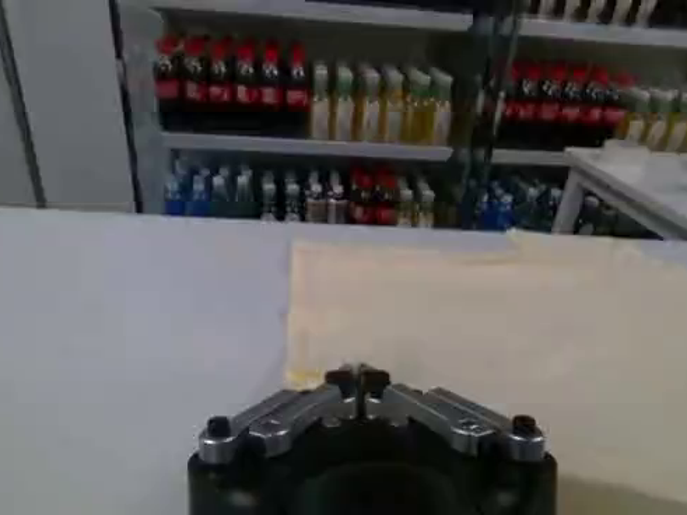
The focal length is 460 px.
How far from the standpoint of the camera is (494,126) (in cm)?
129.3

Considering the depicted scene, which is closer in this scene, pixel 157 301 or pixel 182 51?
pixel 157 301

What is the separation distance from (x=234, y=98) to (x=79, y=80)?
2.895ft

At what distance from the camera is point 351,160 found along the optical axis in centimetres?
156.1

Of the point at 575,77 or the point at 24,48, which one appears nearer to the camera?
the point at 575,77

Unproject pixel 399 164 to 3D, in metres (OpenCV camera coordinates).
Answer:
(0.192, -0.321, 1.611)

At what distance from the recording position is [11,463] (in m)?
0.294

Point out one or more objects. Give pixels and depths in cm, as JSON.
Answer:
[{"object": "clothes", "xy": [537, 336], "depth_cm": 47.9}]

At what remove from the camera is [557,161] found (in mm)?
1396

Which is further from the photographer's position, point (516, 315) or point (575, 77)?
point (575, 77)

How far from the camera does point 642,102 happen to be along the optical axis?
4.645ft

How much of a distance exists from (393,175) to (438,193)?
158mm

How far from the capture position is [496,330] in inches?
18.98

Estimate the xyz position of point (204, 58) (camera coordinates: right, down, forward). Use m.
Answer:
(-0.378, -0.543, 1.249)

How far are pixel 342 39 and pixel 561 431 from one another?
1.451m

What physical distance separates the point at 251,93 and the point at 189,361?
41.22 inches

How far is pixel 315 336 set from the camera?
44.3 centimetres

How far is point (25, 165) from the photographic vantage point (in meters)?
1.863
